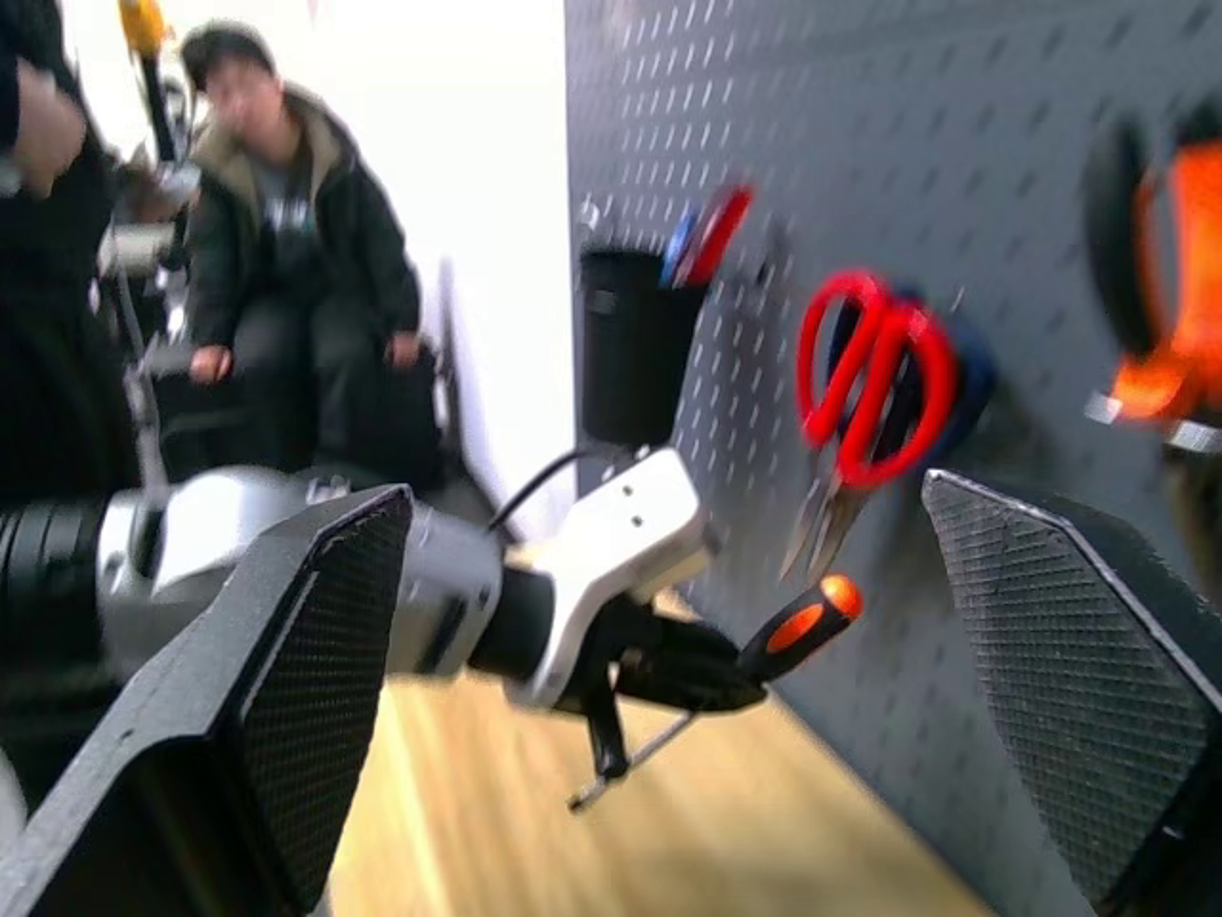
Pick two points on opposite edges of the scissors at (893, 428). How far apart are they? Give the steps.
Real size ≈ 6.6 cm
Endpoints: (803, 422), (946, 433)
Apparent size = sqrt((946 - 803)^2 + (433 - 422)^2) = 143 px
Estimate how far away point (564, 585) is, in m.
0.302
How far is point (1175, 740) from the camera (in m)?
0.061
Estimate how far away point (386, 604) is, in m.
0.094
